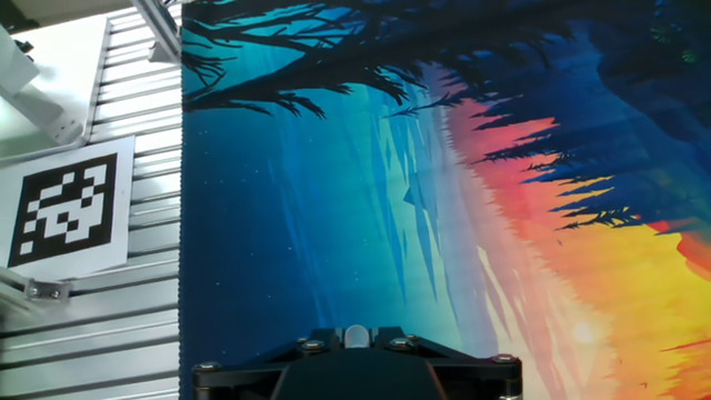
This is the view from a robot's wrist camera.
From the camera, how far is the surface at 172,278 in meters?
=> 0.630 m
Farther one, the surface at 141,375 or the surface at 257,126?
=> The surface at 257,126
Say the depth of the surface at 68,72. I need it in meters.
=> 0.836 m
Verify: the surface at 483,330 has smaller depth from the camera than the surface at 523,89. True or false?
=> True
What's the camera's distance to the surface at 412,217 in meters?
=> 0.613 m
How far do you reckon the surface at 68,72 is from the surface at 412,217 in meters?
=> 0.638 m
